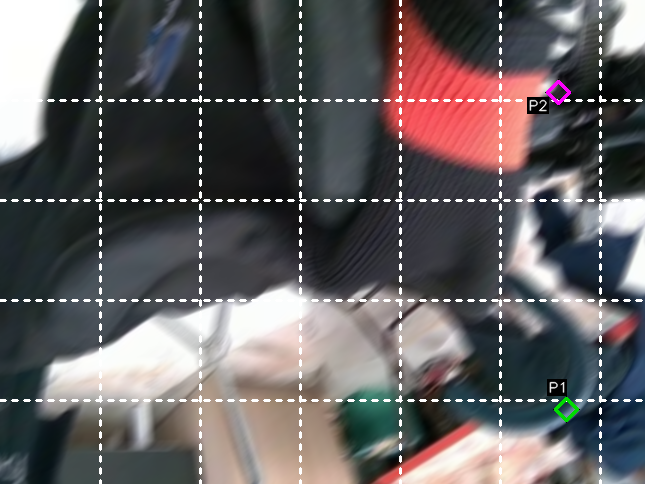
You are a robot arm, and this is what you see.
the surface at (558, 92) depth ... 8.1 in
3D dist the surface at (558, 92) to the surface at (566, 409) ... 5.9 in
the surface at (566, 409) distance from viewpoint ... 4.8 in
